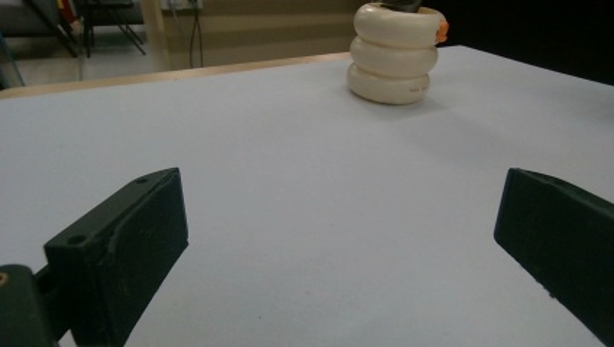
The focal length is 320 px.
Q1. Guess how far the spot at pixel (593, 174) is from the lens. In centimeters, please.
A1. approx. 27.4 cm

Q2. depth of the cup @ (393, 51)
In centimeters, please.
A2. approx. 33.7 cm

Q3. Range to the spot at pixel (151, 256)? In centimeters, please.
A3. approx. 7.4 cm

